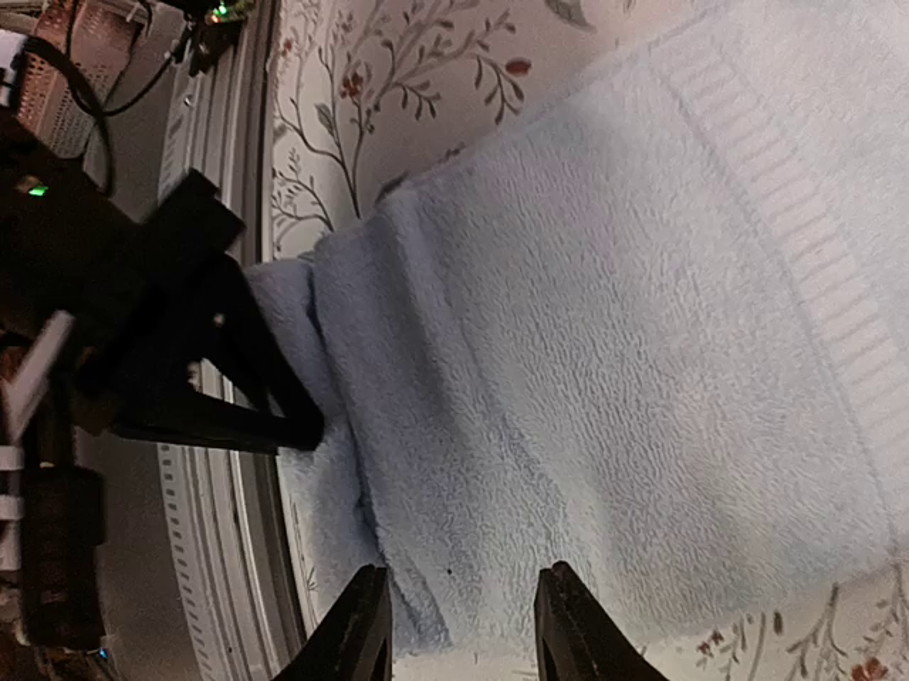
According to the wrist camera, the towel located at 614,336 sits relative to the claw's center line at 2.6 centimetres up.
Seen from the wrist camera, the towel located at 614,336 is offset from the fingertips by 4.8 centimetres right.
